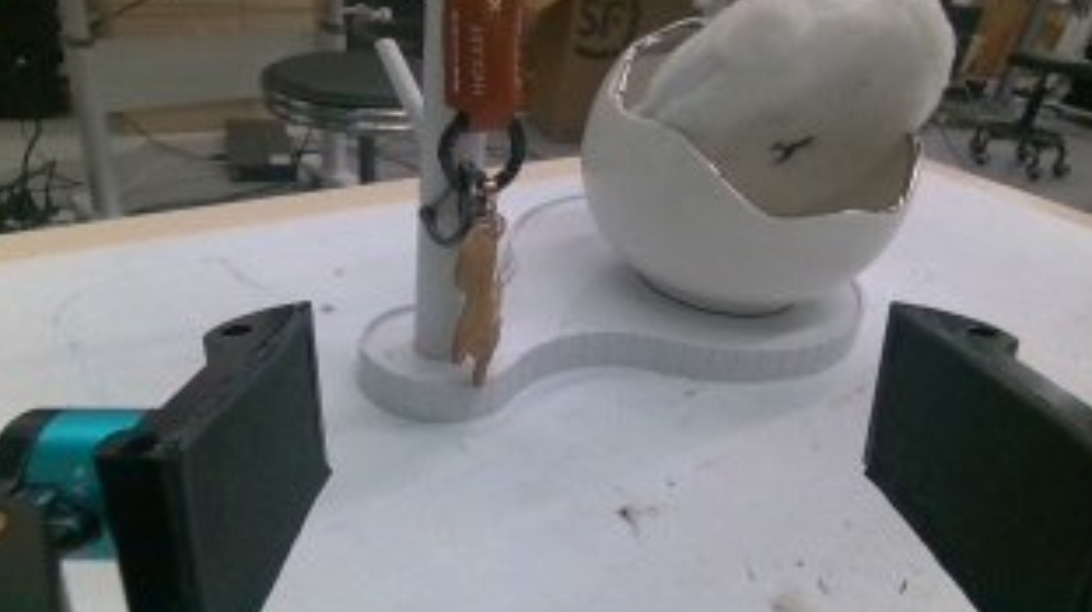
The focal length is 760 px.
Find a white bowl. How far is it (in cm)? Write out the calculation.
Location: (736, 260)
Endpoints: (593, 109), (873, 260)
Size in pixels = √((873 - 593)² + (260 - 109)²) = 318 px
Real size ≈ 12.5 cm
Distance = focal length × real size / size in pixels = 760 × 12.5 / 318 = 29.9 cm
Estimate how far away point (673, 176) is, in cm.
27.7
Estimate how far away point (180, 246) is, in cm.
34.8
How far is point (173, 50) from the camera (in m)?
1.64
